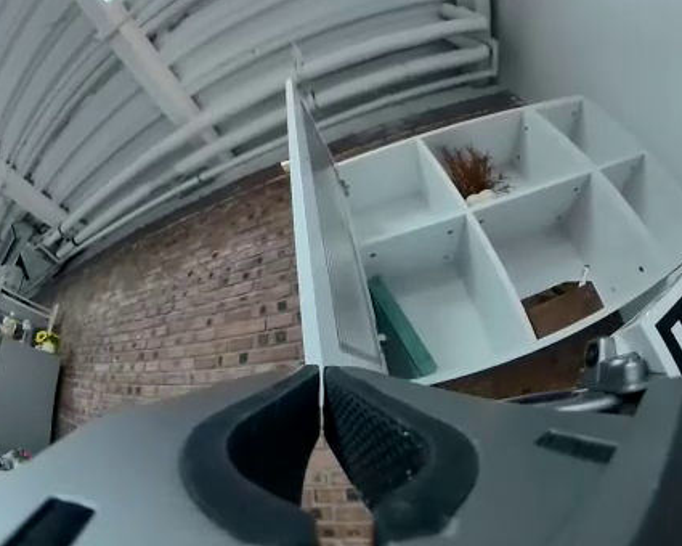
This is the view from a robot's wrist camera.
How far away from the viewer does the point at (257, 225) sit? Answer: That's 114.5 centimetres.
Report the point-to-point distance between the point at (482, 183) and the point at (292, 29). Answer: ~132.4 centimetres
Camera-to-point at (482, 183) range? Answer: Depth: 62.7 centimetres.
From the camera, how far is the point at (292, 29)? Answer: The point at (292, 29) sits about 95.3 centimetres away.
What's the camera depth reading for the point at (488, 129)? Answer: The camera is 66.4 centimetres from the point at (488, 129).
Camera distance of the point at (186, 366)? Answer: Approximately 89.4 centimetres.
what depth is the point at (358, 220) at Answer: It's 88.3 centimetres away.
